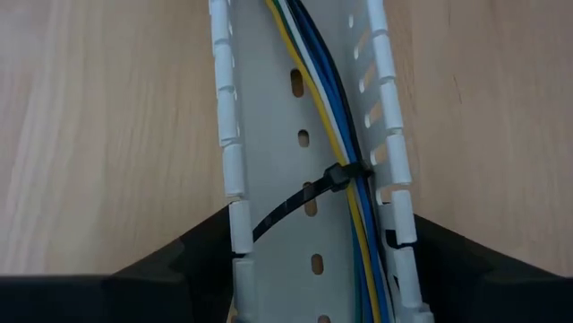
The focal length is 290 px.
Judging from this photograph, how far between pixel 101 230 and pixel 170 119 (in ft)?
0.17

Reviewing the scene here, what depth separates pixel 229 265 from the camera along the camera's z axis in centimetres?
8.0

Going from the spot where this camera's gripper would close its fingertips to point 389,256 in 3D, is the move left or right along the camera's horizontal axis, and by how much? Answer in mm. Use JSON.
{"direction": "right", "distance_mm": 23}

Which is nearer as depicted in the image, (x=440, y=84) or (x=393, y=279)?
(x=393, y=279)

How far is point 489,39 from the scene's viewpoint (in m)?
0.13

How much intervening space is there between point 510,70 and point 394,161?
0.304 ft

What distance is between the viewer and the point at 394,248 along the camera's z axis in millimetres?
91

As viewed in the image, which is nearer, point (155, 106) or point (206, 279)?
point (206, 279)

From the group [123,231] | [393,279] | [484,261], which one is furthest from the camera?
[123,231]

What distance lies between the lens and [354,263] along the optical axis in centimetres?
11.0

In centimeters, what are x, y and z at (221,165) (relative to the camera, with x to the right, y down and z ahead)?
(-2.8, 0.1, 12.2)

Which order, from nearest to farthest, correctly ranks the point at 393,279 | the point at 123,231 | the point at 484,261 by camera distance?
the point at 484,261
the point at 393,279
the point at 123,231

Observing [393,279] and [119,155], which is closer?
[393,279]

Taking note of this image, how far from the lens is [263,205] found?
0.12 m

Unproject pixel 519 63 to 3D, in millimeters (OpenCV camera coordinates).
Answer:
(106, -46, 132)

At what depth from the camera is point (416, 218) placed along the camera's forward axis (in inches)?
3.56

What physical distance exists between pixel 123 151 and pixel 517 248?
16.8cm

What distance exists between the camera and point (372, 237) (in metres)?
0.10

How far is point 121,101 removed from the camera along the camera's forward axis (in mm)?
128

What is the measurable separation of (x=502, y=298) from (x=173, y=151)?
0.384 feet

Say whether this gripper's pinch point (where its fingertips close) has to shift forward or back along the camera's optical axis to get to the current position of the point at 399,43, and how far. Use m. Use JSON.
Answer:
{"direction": "forward", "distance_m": 0.024}

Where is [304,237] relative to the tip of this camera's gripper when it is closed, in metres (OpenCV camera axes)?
(-0.004, 0.010, 0.005)

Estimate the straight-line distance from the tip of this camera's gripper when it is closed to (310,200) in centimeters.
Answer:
0.6

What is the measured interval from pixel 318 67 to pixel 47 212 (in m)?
0.12

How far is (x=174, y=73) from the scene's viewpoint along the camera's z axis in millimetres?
130

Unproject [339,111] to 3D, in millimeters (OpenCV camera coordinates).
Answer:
(20, -20, 111)

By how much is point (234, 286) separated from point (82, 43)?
13.2 centimetres
